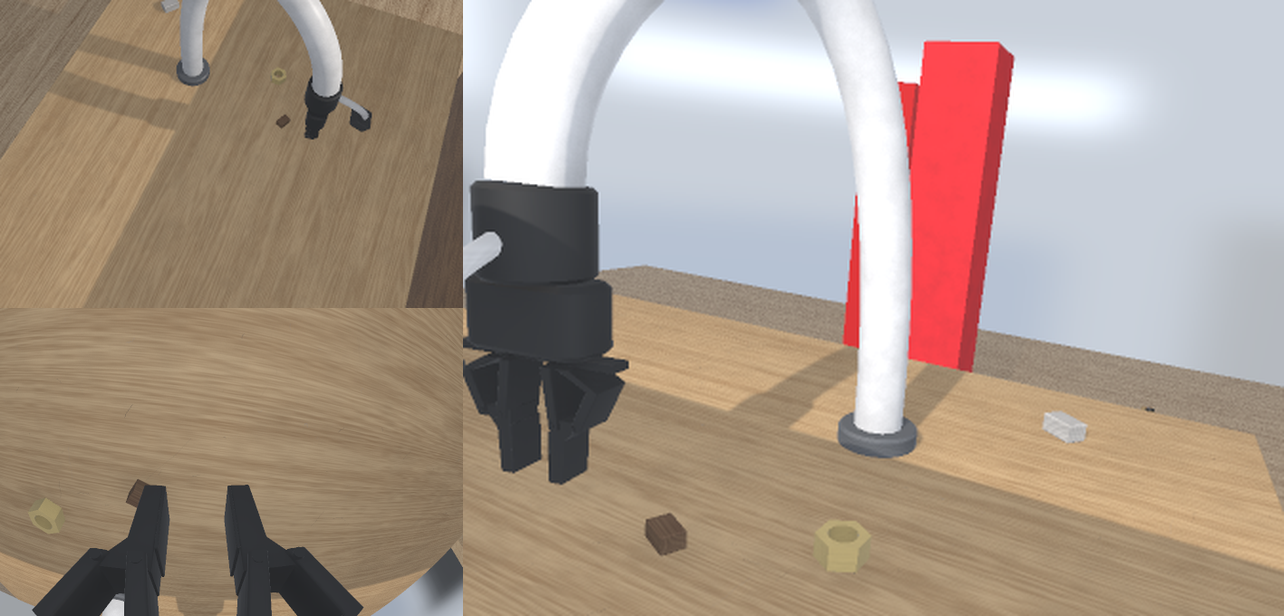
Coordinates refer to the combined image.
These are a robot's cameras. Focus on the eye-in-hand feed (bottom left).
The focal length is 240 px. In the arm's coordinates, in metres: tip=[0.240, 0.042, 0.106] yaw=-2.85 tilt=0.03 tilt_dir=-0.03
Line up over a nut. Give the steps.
Nut: pixel (49, 513)
Going straight down, the gripper lands at: (199, 427)
Error right in the image ≈ -0.166 m
Error up in the image ≈ -0.096 m
Image right, in the arm's axes = (cos(yaw), sin(yaw)) = (cos(-2.85), sin(-2.85)) = (-0.958, -0.287)
Image up, in the arm's axes = (-sin(yaw), cos(yaw)) = (0.287, -0.958)
Move = error right × image right + error up × image up = -0.166 × (-0.958, -0.287) + (-0.096) × (0.287, -0.958) = (0.131, 0.140) m
Target = tip + move = (0.240, 0.042) + (0.131, 0.140) = (0.371, 0.182) m
Distance to move = √(0.131² + 0.140²) = 0.192 m
Already lined up (within 0.02 m)? 0.192 ≥ 0.02, so no
